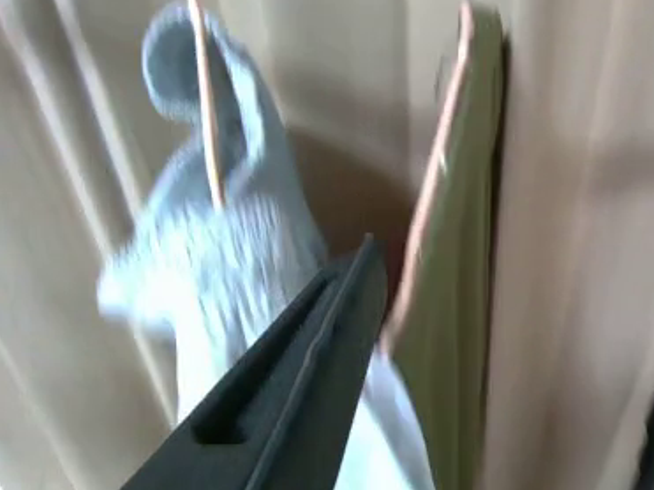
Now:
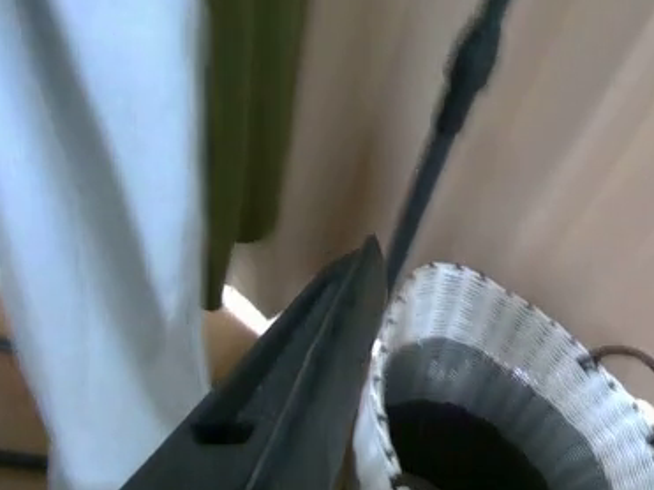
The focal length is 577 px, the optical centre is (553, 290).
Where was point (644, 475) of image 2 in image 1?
out of view
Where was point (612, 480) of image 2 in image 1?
out of view
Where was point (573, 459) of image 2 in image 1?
out of view
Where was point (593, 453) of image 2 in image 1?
out of view
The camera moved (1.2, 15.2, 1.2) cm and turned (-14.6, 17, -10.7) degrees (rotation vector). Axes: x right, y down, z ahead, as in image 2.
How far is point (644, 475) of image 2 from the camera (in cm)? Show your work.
In image 1: out of view, so can't triangulate
Estimated depth ≈ 80.7 cm
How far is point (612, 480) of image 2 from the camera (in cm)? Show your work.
In image 1: out of view, so can't triangulate
Estimated depth ≈ 86.0 cm
